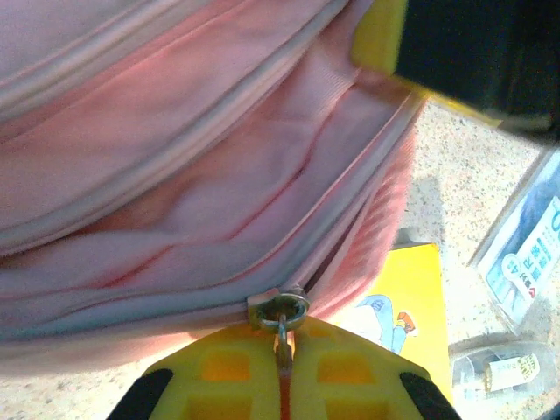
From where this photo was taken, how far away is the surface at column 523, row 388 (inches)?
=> about 11.3 in
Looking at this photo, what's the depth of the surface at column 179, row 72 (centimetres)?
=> about 12.7 cm
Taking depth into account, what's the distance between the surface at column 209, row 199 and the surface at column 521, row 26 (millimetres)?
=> about 105 mm
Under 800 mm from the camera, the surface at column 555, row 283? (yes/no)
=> yes
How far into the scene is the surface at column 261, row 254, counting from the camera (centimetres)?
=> about 10.7 cm
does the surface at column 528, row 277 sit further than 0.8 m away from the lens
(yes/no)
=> no
